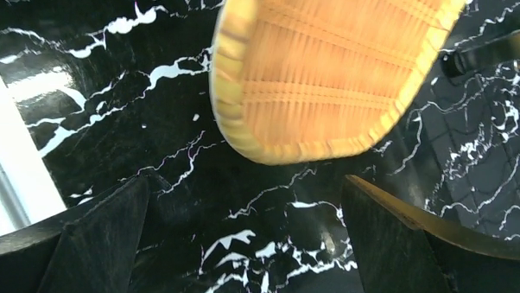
- how far do I still have to push forward to be even with the woven plate @ <339, 17>
Round it.
- In the pointing direction, the distance still to close between the jaws and the woven plate @ <339, 17> is 7 cm.
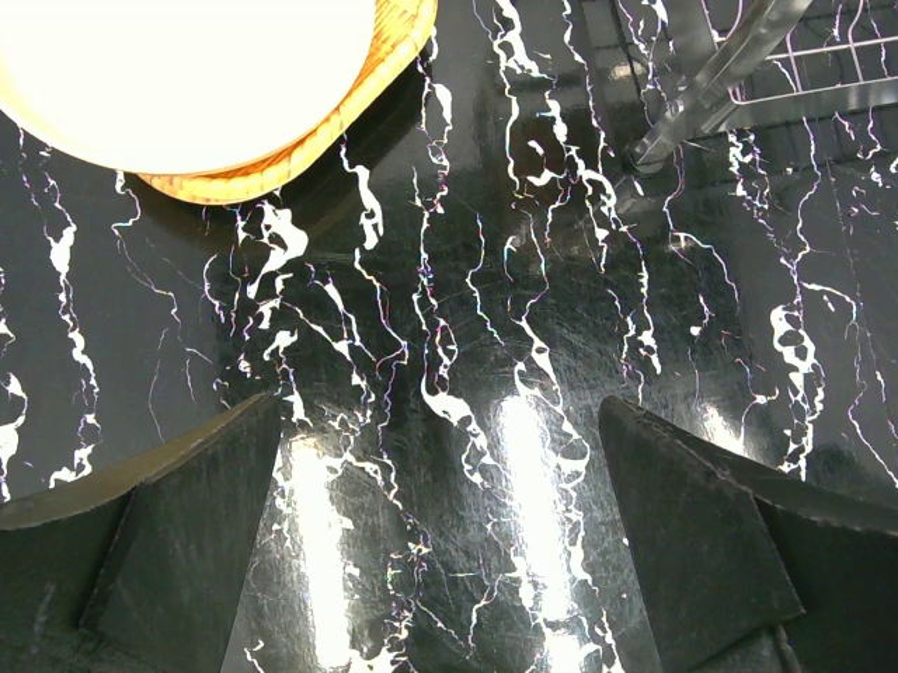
- how far do I still have to push forward to be even with the dish rack @ <752, 48>
Round it.
- In the pointing direction, the distance still to close between the jaws and the dish rack @ <752, 48> is 16 cm.
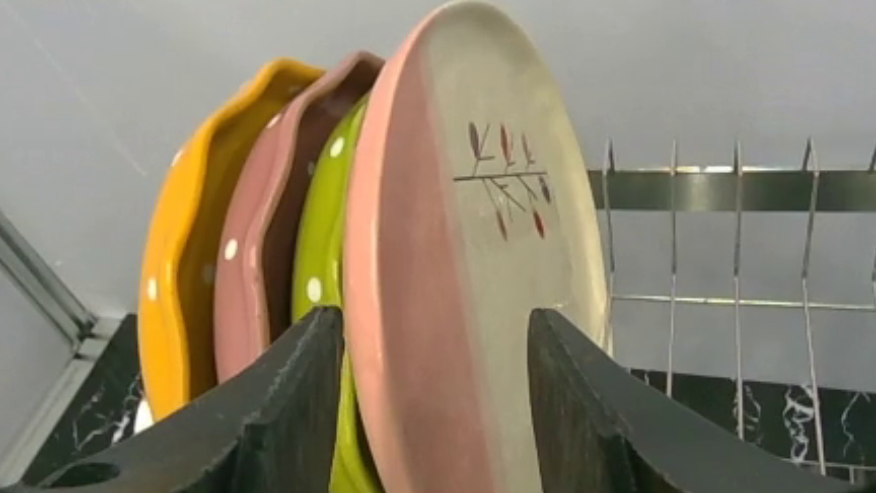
- how far do I still have to push forward to be even with the pinkish plate @ <471, 230>
Round it.
- In the pointing direction, the distance still to close between the jaws and the pinkish plate @ <471, 230> is 8 cm.
